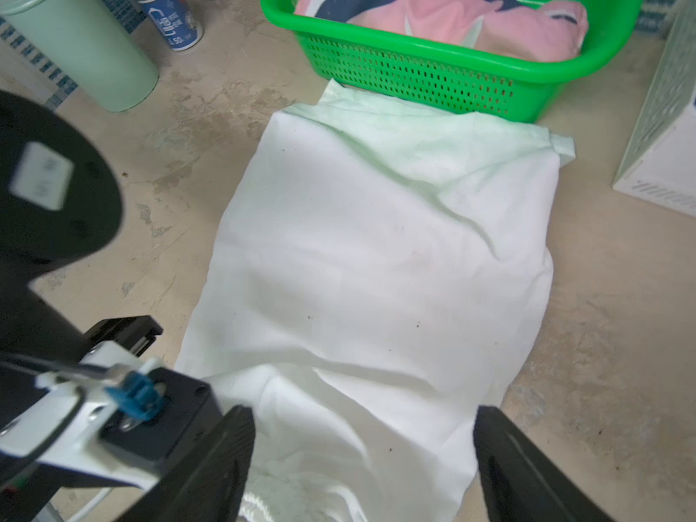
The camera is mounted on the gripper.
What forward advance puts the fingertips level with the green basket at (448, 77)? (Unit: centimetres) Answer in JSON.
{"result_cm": 28.2}
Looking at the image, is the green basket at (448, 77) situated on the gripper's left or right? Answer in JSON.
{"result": "right"}
